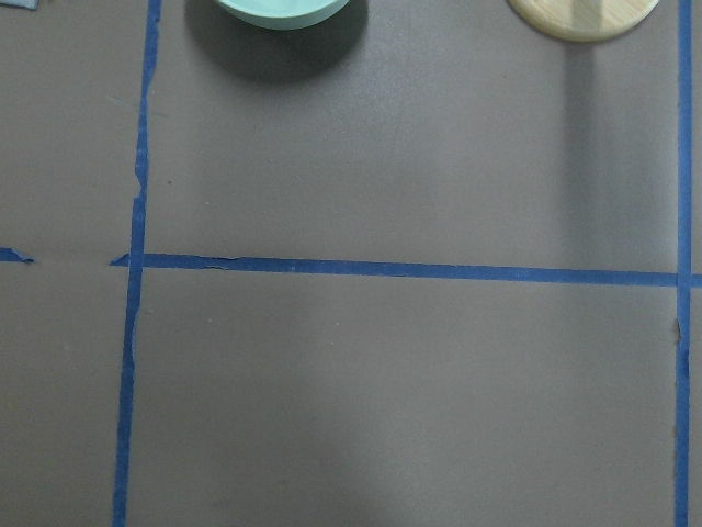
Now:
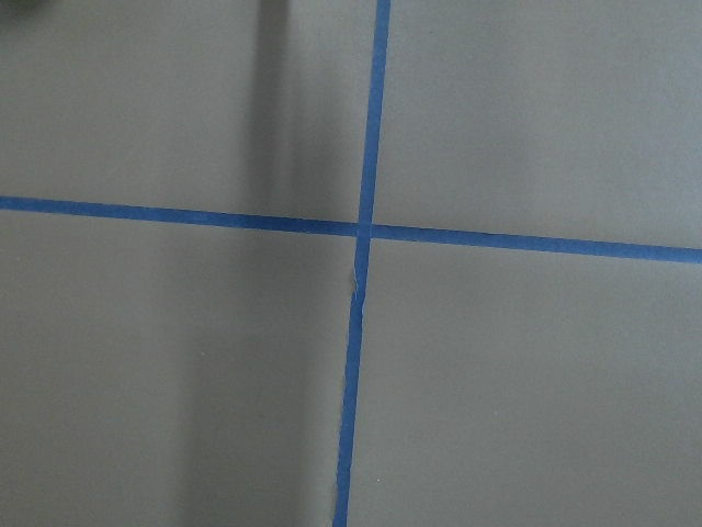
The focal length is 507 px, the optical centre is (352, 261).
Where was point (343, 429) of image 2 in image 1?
[678, 475]
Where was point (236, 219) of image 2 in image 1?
[559, 274]
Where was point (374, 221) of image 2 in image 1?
[693, 271]
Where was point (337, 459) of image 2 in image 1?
[673, 505]
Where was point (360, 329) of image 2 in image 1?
[686, 377]
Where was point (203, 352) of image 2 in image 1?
[536, 408]
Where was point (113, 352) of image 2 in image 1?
[445, 414]
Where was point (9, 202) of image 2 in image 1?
[326, 266]
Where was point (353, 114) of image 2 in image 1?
[664, 167]
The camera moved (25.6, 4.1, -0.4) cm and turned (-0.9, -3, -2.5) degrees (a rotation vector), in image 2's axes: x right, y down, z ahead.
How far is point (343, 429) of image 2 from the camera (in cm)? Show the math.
Same point in image 1: (678, 475)
Lens distortion: small
Without the rotation = (678, 475) rotated by (0.9, 3, 2.5) degrees = (705, 488)
Parallax in x = 705 - 343 = 362 px
Pixels from centre = 705 - 352 = 353 px
Depth = (focal length × move right - pixels from centre × move ahead) / parallax = (507 × 25.6 - 353 × (-0.4)) / 362 = (12979.2 - (-141.2)) / 362 = 13120.4 / 362 = 36.2 cm
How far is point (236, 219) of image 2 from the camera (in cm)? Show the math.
Same point in image 1: (559, 274)
Lens distortion: small
Without the rotation = (559, 274) rotated by (0.9, 3, 2.5) degrees = (590, 276)
Parallax in x = 590 - 236 = 354 px
Pixels from centre = 590 - 352 = 238 px
Depth = (focal length × move right - pixels from centre × move ahead) / parallax = (507 × 25.6 - 238 × (-0.4)) / 354 = (12979.2 - (-95.2)) / 354 = 13074.4 / 354 = 36.9 cm
